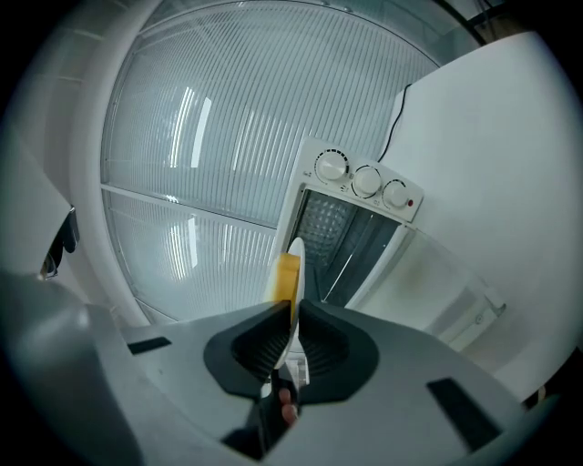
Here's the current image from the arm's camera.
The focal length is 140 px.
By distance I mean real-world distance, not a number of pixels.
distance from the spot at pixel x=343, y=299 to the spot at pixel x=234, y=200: 50.6 cm
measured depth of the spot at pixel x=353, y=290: 33.8 cm
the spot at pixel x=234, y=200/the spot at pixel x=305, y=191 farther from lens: the spot at pixel x=234, y=200
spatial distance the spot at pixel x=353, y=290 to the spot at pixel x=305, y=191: 29.0 cm
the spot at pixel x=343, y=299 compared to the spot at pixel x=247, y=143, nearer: the spot at pixel x=343, y=299
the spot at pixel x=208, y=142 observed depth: 40.9 cm
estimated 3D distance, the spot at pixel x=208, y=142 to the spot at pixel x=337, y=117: 46.9 cm
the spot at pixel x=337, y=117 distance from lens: 37.7 cm
